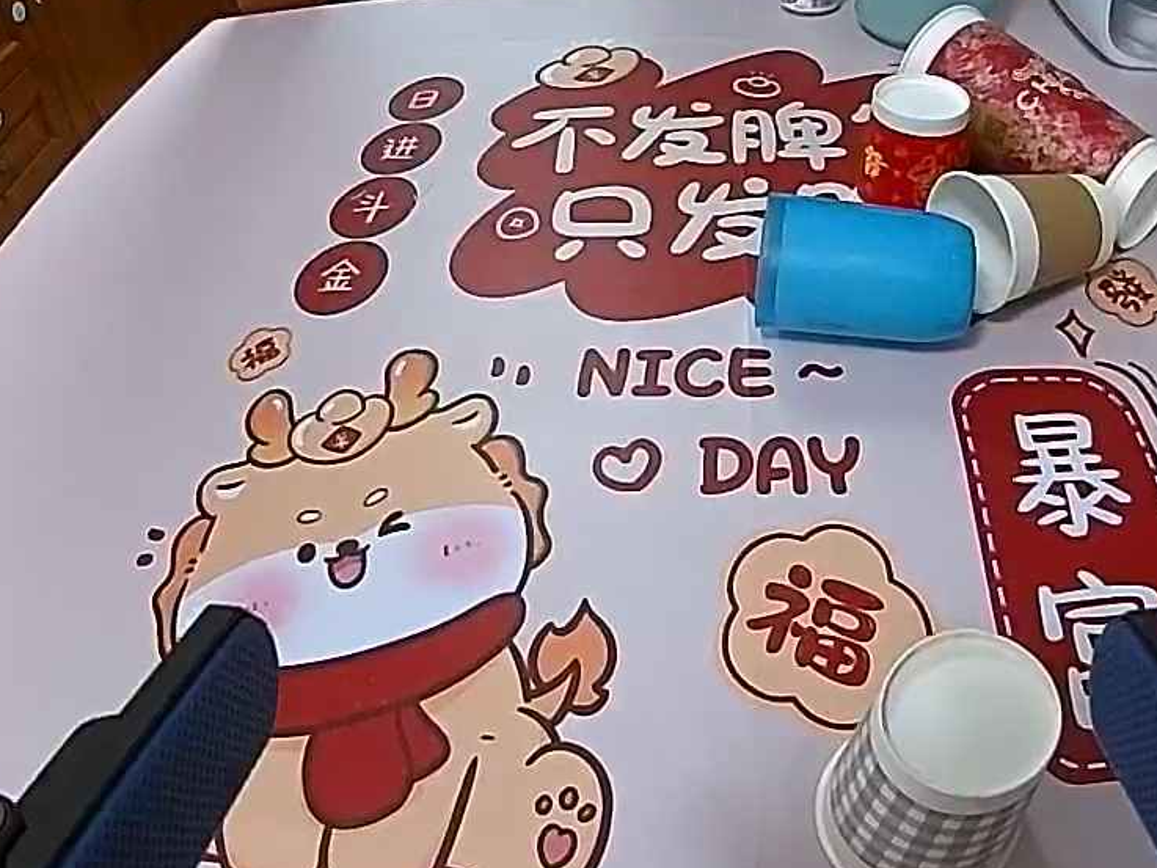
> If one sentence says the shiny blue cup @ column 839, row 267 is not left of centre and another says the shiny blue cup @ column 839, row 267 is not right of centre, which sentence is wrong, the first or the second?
the second
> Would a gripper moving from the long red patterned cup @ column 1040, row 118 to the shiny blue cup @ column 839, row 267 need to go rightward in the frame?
no
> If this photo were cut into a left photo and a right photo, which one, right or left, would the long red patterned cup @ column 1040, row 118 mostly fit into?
right
